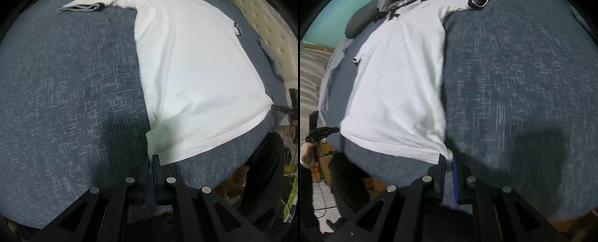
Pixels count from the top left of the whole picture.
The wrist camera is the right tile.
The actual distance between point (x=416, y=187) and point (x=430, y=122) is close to 105 millimetres.
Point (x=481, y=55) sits 147 millimetres from the camera.
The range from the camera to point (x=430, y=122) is 159 millimetres.
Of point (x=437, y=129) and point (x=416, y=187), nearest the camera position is point (x=416, y=187).
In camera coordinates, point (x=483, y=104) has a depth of 135 millimetres.
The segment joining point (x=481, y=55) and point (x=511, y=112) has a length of 101 millimetres.
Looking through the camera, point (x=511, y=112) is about 119 millimetres away.
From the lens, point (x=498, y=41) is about 139 millimetres away.
